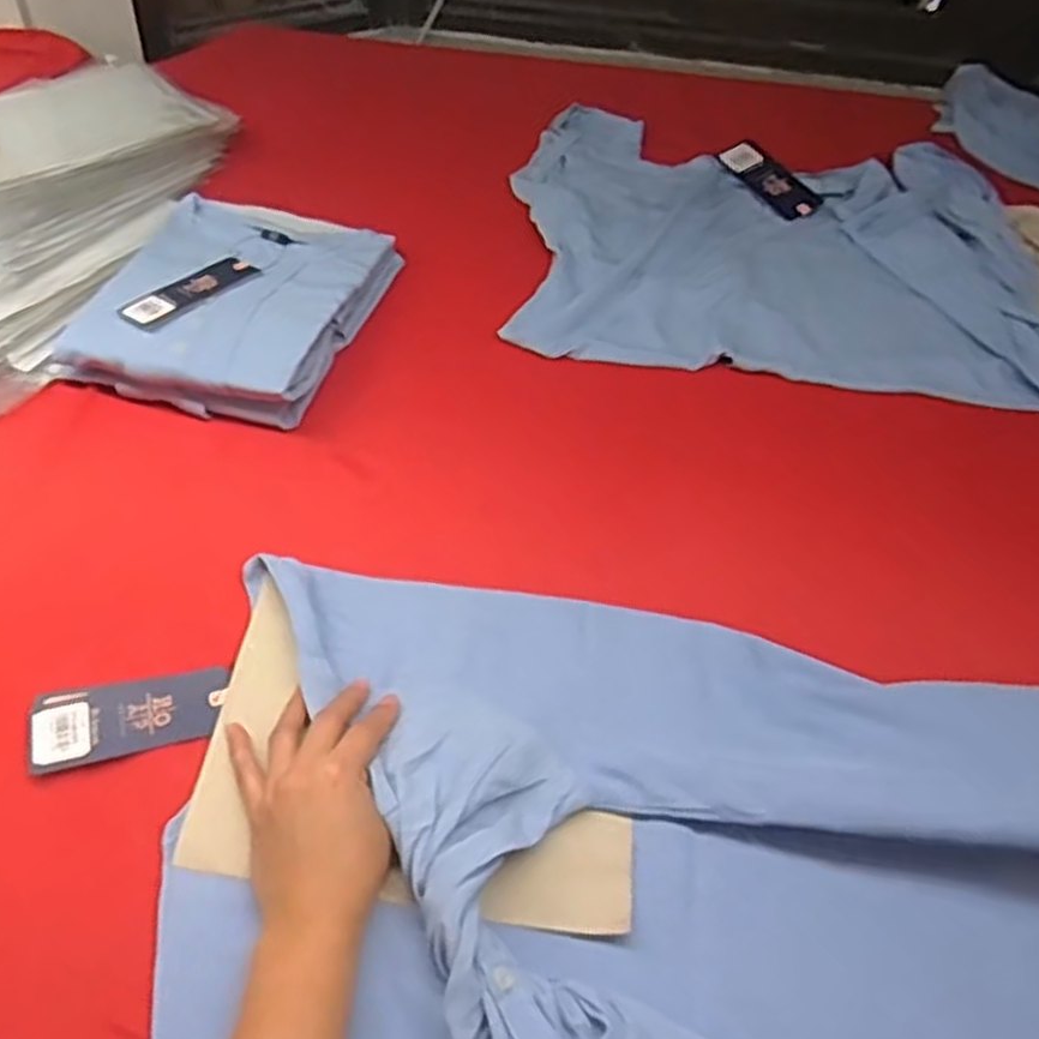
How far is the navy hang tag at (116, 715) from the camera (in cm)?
56.3
